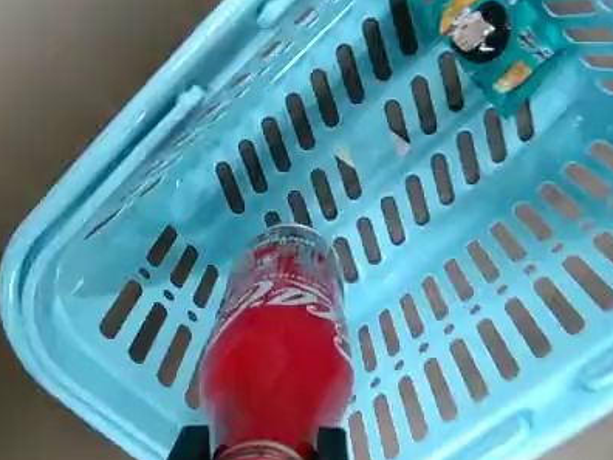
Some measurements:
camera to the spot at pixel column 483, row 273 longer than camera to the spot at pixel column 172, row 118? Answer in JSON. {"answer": true}
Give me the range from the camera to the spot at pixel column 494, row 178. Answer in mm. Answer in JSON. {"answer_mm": 398}
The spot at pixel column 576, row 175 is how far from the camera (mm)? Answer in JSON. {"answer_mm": 366}
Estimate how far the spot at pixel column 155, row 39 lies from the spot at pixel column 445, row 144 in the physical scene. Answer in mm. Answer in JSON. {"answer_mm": 195}
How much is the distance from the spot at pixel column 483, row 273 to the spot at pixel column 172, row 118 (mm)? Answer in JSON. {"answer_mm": 221}
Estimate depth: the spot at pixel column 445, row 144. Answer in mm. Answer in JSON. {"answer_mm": 396}
